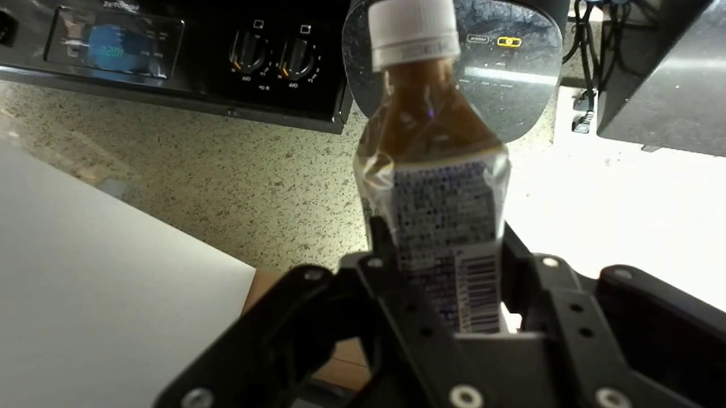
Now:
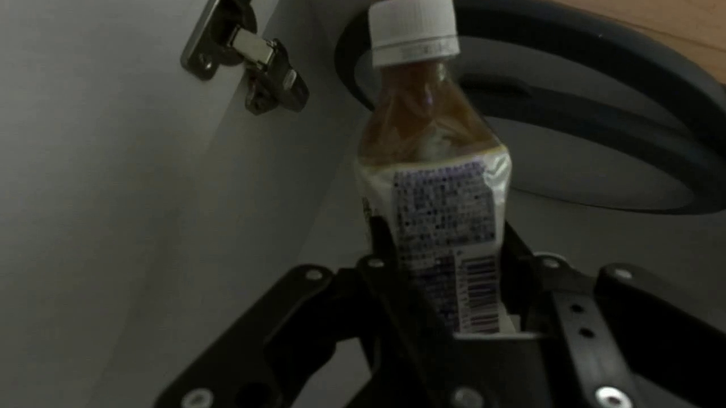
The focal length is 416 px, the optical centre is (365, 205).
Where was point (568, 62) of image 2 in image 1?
out of view
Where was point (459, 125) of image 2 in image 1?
moved
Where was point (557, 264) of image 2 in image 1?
on the gripper
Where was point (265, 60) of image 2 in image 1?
out of view
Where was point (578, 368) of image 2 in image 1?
on the gripper
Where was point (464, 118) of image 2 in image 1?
moved
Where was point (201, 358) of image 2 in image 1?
on the gripper
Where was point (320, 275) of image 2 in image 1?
on the gripper
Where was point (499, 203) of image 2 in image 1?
moved
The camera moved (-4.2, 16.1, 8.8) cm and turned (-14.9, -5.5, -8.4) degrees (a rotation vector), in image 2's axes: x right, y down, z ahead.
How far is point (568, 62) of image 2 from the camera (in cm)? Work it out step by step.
Match in image 1: out of view, so can't triangulate
Estimated depth ≈ 21.1 cm
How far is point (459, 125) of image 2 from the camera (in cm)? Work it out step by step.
Match in image 1: it moved, so can't triangulate
Estimated depth ≈ 14.2 cm
